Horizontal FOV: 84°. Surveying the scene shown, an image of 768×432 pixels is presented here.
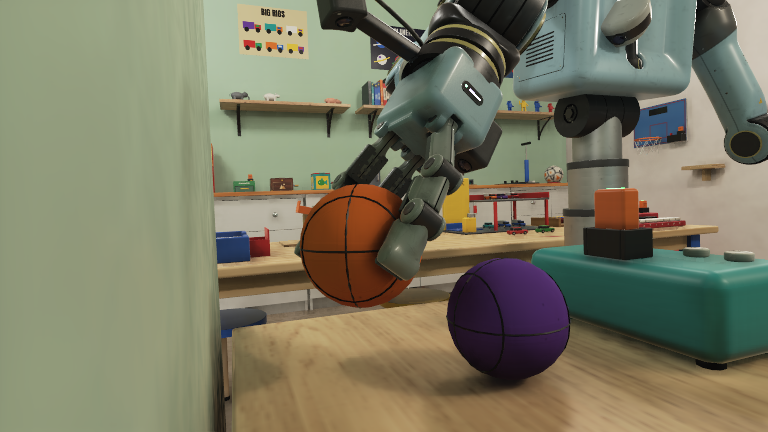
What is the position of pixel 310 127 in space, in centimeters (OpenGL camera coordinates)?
(-56.4, 67.9, -325.5)

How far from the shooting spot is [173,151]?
4.99 inches

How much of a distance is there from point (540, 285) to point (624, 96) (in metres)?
0.84

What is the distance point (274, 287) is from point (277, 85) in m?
2.38

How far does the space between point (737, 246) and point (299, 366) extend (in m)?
3.39

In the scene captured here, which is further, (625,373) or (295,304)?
(295,304)

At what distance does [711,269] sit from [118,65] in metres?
0.31

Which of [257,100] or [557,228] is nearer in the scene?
[557,228]

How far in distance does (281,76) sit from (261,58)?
0.18 meters

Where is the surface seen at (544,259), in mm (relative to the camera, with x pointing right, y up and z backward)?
(143, -39, -379)

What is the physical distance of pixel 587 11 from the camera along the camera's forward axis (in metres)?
0.76

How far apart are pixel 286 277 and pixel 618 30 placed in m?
0.95

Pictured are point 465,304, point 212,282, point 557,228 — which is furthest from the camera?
point 557,228

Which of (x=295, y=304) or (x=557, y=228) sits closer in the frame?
(x=557, y=228)

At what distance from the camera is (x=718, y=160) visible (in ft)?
9.24

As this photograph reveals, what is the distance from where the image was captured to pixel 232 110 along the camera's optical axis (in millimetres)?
3063

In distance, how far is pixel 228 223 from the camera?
103.69 inches

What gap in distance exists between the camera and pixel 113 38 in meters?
0.06

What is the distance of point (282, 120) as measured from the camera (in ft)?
10.44

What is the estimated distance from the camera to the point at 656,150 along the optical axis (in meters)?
3.22

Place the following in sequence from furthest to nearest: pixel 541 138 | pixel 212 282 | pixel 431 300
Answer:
1. pixel 541 138
2. pixel 431 300
3. pixel 212 282

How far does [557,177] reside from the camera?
12.000 ft

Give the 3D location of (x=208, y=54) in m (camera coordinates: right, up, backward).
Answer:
(-1.243, 1.144, -3.002)
